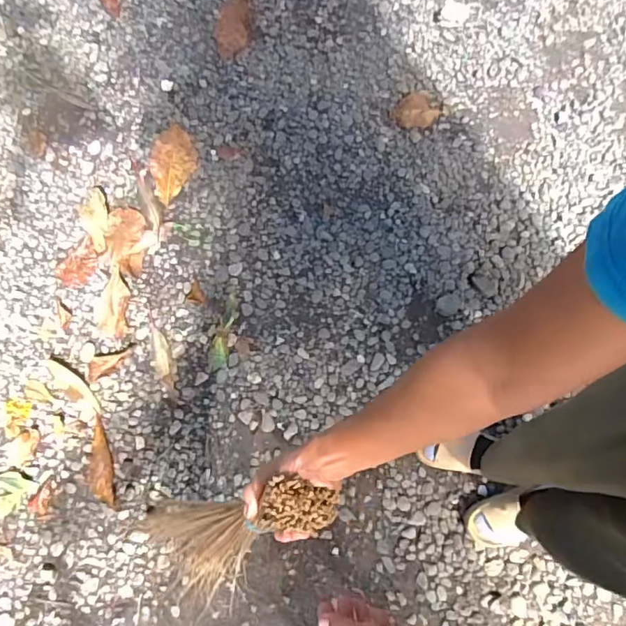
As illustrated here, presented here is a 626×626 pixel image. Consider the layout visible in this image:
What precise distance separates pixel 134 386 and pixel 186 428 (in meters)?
0.173

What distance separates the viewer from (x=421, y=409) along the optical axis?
1.349ft

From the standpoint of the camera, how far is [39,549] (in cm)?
118.6

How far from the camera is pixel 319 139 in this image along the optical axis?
1.463 m

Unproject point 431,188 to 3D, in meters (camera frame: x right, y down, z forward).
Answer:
(0.324, -0.335, 1.416)

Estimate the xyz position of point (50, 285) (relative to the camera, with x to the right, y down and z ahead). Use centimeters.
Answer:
(-69.4, -7.0, 136.7)

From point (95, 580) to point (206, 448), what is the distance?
393 millimetres

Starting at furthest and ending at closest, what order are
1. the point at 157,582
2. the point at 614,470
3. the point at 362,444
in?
the point at 157,582
the point at 614,470
the point at 362,444

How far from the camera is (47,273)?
1.377 metres

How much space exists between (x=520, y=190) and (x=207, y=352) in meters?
0.948

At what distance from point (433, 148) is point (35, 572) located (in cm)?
147.9

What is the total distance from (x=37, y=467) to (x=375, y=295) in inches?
37.24

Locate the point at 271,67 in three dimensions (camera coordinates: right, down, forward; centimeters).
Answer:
(-11.8, -70.4, 153.0)

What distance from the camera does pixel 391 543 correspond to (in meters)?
1.186

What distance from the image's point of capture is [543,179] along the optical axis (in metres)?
1.418

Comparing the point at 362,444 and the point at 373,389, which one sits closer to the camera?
the point at 362,444

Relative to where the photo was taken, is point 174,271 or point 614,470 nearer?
point 614,470

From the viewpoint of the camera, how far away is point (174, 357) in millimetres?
1302

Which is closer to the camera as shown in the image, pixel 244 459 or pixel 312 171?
pixel 244 459

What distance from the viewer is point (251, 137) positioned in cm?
146.8

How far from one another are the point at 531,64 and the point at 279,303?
0.990m

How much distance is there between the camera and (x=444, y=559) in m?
1.175

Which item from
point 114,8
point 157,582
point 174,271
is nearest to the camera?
point 157,582
